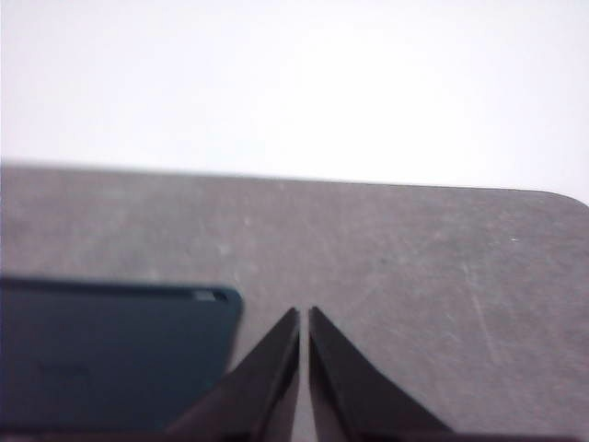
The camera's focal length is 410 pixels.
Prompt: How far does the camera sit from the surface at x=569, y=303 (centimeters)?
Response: From the viewpoint of this photo, the surface at x=569, y=303 is 42.6 cm away.

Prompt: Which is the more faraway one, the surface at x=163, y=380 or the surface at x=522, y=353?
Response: Out of the surface at x=163, y=380 and the surface at x=522, y=353, the one further from the camera is the surface at x=522, y=353.

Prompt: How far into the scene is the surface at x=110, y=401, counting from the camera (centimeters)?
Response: The camera depth at the surface at x=110, y=401 is 28.0 cm.

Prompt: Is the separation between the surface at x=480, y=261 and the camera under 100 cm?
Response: yes

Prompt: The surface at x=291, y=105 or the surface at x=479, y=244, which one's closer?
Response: Of the surface at x=479, y=244 and the surface at x=291, y=105, nearest the camera position is the surface at x=479, y=244.

